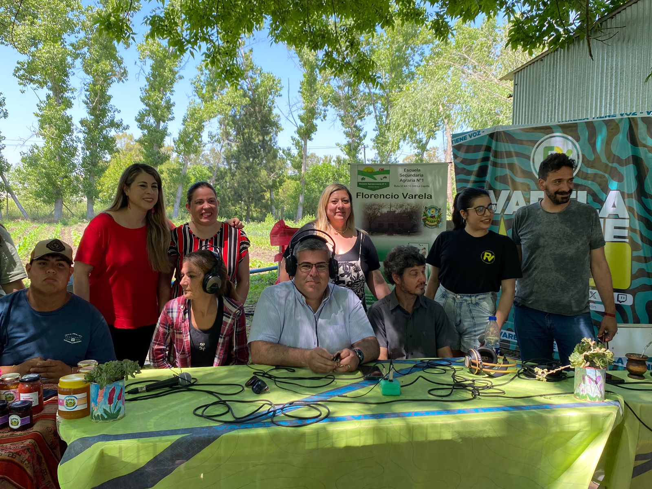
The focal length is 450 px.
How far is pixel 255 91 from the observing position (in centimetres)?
3378

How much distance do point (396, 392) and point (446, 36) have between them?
6.28 m

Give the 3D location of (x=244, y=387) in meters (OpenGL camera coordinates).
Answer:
(-0.40, -0.70, -2.19)

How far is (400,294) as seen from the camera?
306 centimetres

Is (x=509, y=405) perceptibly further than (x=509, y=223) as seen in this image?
No

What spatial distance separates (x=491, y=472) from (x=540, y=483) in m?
0.24

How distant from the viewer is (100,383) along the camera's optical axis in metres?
1.73

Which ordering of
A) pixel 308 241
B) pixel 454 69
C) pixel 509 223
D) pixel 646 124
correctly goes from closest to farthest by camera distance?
1. pixel 308 241
2. pixel 646 124
3. pixel 509 223
4. pixel 454 69

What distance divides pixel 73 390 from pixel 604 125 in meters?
4.97

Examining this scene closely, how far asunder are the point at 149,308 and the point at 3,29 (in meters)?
18.3

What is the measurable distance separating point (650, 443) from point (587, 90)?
16.0 ft

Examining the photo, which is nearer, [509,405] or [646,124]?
[509,405]

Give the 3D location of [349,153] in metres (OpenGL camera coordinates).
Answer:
(1.71, 6.55, -32.25)

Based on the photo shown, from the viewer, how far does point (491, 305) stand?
129 inches

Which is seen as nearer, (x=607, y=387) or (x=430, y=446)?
(x=430, y=446)

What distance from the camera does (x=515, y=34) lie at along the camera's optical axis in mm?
6086

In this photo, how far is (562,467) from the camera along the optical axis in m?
1.92

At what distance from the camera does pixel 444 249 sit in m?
3.43

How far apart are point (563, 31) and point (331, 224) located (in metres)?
4.30

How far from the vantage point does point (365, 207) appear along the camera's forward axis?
5.68 metres

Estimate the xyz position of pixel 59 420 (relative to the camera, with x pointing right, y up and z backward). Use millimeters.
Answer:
(-1047, -693, -1770)

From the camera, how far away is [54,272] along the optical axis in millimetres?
2467

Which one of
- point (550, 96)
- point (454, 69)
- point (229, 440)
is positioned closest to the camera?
point (229, 440)
